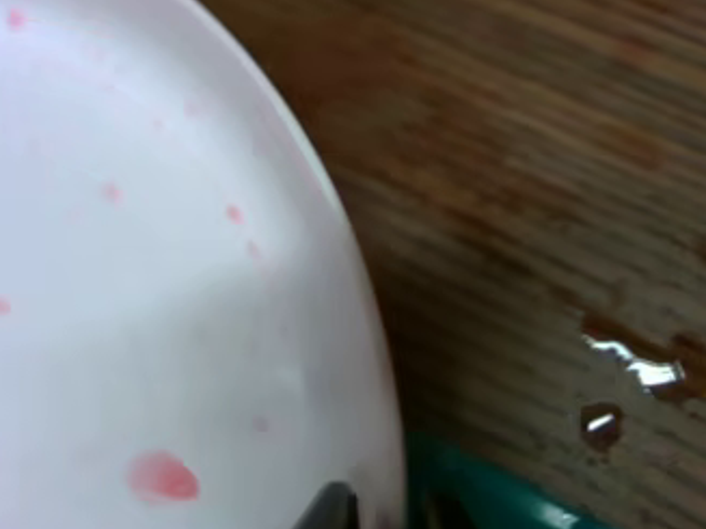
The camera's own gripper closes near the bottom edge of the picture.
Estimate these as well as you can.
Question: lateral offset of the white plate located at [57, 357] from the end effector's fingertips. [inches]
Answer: Left: 2.3 in.

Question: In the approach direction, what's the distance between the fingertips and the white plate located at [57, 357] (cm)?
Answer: Approx. 3.5 cm.

